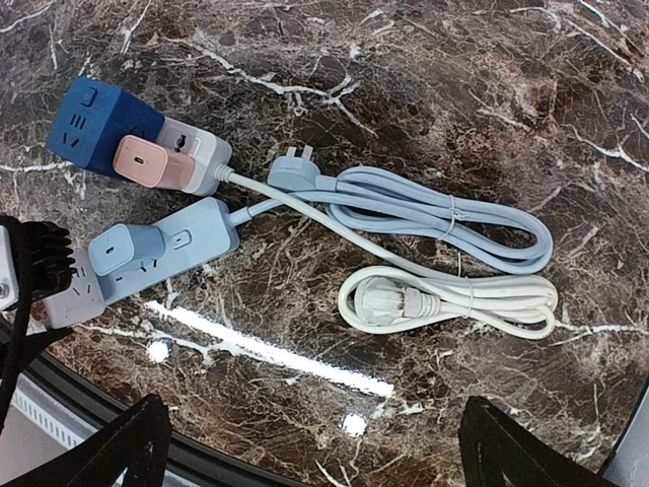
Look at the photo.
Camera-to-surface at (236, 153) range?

272 mm.

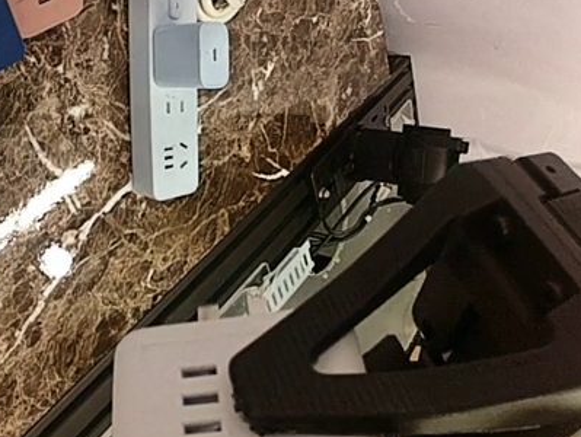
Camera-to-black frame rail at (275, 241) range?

514 mm.

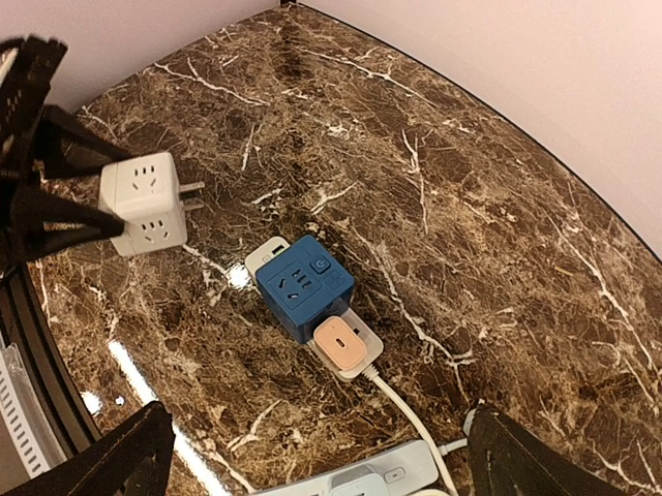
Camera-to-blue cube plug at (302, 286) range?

272 mm.

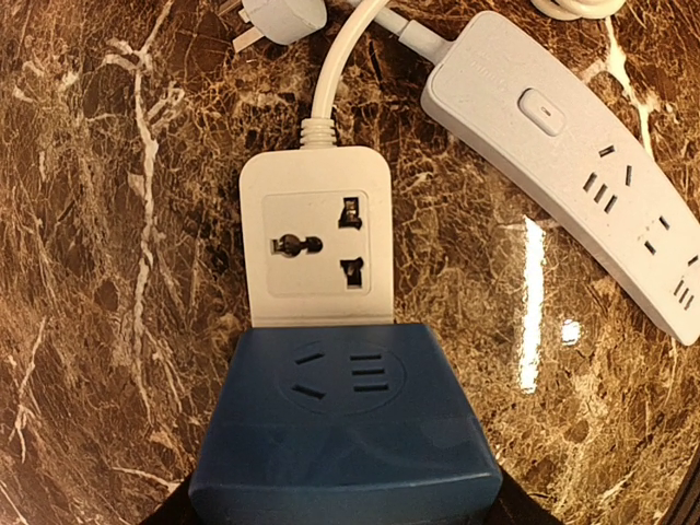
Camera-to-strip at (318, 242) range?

108 mm.

